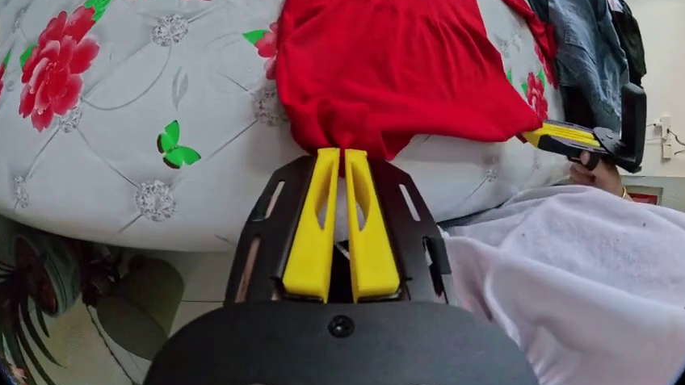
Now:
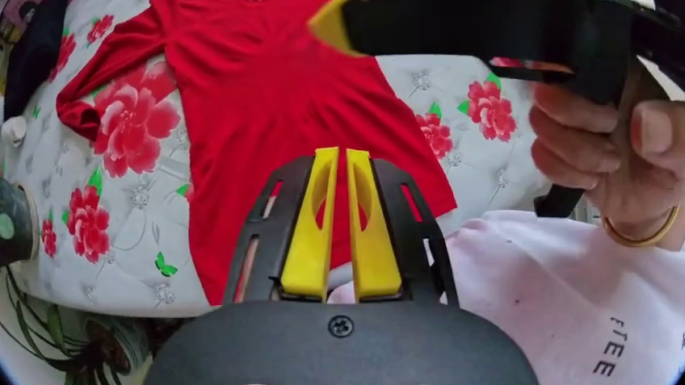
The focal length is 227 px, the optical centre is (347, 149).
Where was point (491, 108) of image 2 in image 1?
[538, 99]
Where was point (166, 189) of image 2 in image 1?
[226, 27]
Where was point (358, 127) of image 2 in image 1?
[461, 54]
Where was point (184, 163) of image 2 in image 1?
[270, 3]
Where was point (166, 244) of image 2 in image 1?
[194, 110]
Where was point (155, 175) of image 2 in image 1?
[213, 5]
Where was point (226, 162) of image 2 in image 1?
[336, 23]
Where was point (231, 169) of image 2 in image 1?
[341, 32]
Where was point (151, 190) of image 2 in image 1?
[196, 22]
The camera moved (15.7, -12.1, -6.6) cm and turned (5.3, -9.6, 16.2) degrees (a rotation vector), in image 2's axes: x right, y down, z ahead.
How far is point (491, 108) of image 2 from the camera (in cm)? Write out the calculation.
Same point in image 1: (538, 99)
Lens distortion: too large to triangulate
Estimated depth ≈ 40.6 cm
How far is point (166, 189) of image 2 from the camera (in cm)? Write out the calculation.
Same point in image 1: (226, 27)
Lens distortion: too large to triangulate
Estimated depth ≈ 26.1 cm
